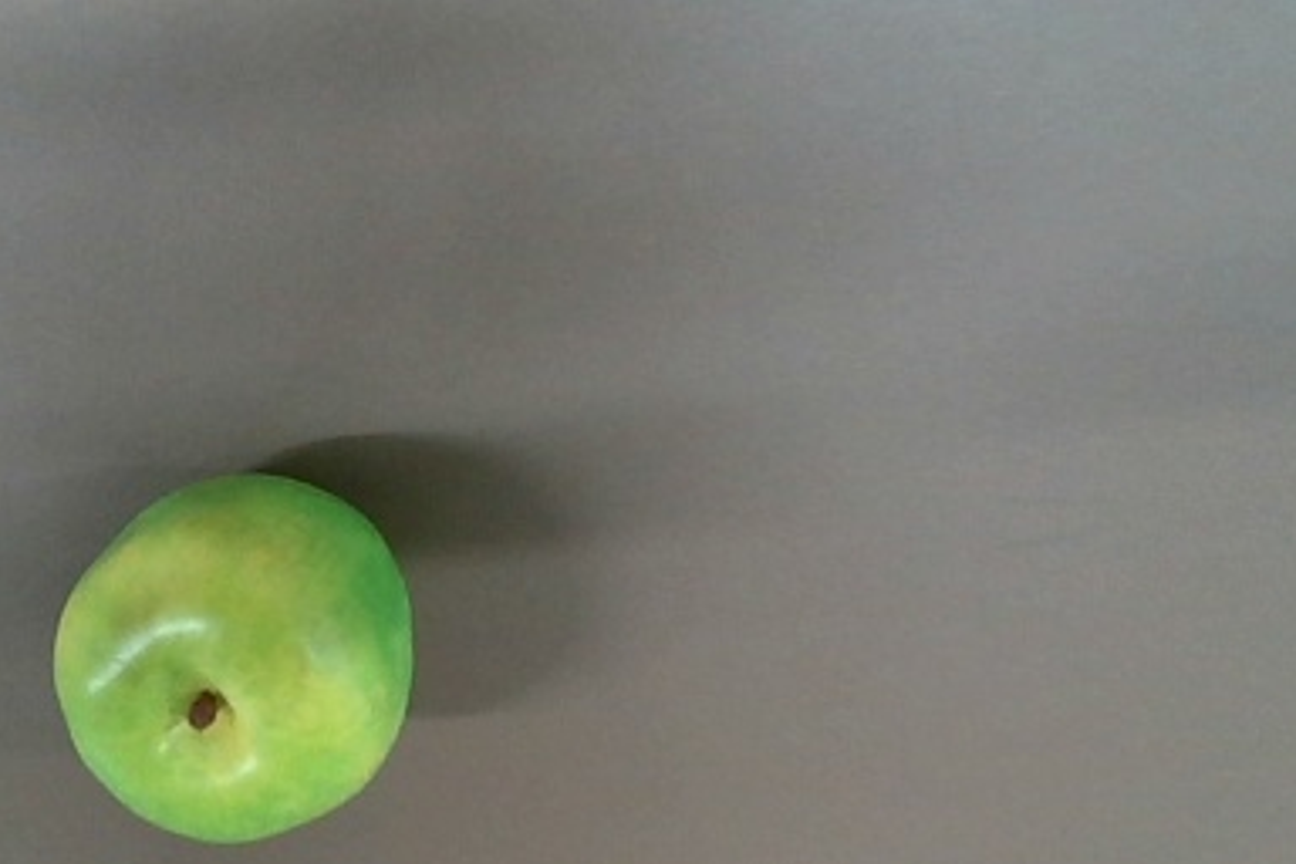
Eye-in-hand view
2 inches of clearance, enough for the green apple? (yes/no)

No

